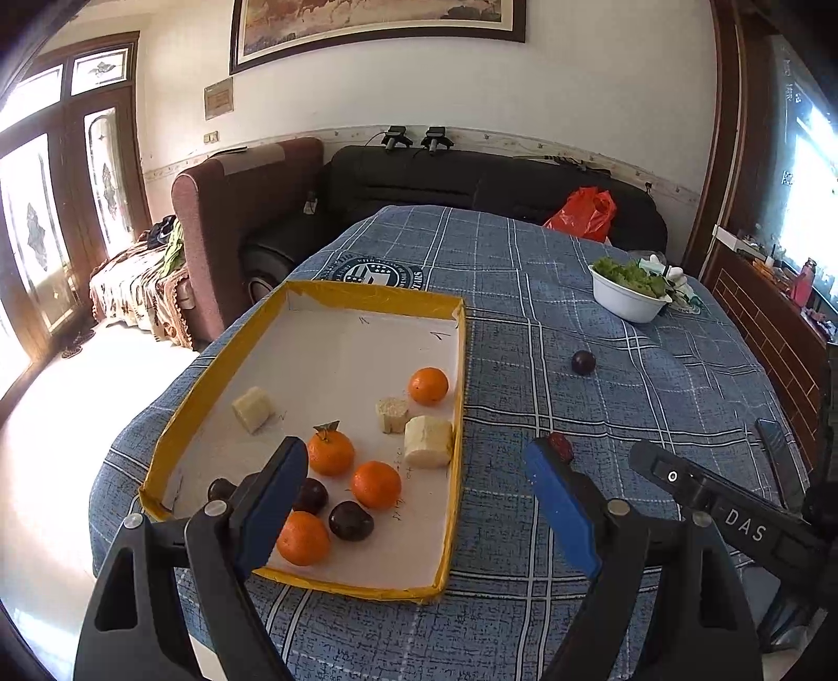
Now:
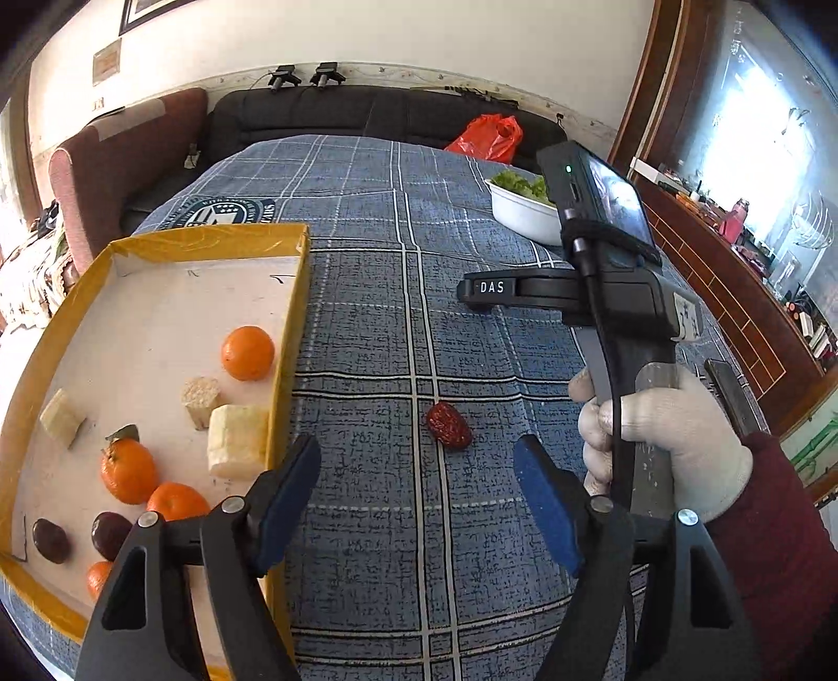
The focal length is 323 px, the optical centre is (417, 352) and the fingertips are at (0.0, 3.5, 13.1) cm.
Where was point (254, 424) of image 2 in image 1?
[445, 430]
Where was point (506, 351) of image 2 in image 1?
[599, 404]
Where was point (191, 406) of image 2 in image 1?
[387, 415]
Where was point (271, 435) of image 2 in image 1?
[457, 439]
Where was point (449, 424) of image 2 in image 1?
[561, 447]
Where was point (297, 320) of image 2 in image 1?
[461, 368]
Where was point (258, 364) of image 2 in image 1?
[437, 395]
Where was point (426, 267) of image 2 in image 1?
[545, 338]
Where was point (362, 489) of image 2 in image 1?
[501, 482]
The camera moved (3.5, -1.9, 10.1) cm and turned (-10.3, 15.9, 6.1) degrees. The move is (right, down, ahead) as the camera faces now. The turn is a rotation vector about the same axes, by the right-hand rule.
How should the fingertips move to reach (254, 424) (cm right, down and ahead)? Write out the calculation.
Same point in image 1: (445, 430)
Lens distortion: too large to triangulate
Estimated depth ≈ 13.7 cm
Right of the camera ≈ -7.8 cm
Down from the camera ≈ 3.4 cm
Offset = (right, down, depth) - fingertips = (-7.8, 3.4, 13.7) - (0.0, 3.5, 13.1) = (-7.8, -0.1, 0.6) cm
Would closing now pinch that exact spot? no
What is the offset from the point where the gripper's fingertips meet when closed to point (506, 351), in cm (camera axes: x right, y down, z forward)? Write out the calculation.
Same point in image 1: (599, 404)
Lens distortion: too large to triangulate
Estimated depth ≈ 24.3 cm
Right of the camera ≈ 6.9 cm
Down from the camera ≈ -0.1 cm
Offset = (right, down, depth) - fingertips = (6.9, -0.1, 24.3) - (0.0, 3.5, 13.1) = (6.9, -3.6, 11.2) cm
Would closing now pinch that exact spot? no
